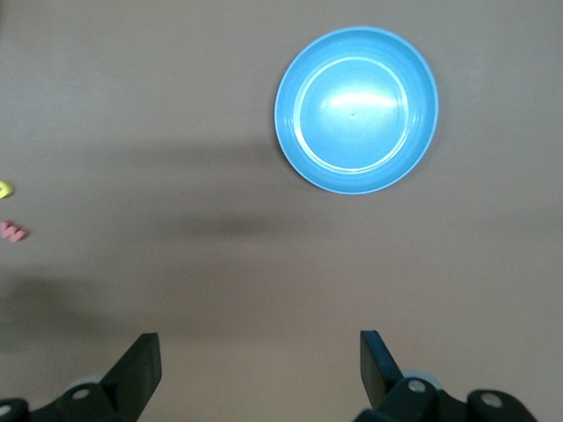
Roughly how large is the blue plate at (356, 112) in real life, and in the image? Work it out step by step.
Physical size ≈ 19.5 cm
Edge pixels: (356, 27), (356, 193)
Size in pixels = 193 − 27 = 166 px
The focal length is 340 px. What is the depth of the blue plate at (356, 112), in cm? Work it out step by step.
Depth = focal length × physical size ÷ size in pixels = 340 × 19.5 ÷ 166 = 39.9 cm
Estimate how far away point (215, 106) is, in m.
0.44
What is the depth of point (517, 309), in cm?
48.4
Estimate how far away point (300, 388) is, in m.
0.55
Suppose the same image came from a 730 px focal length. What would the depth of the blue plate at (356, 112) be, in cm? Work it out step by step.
Depth = focal length × physical size ÷ size in pixels = 730 × 19.5 ÷ 166 = 85.8 cm
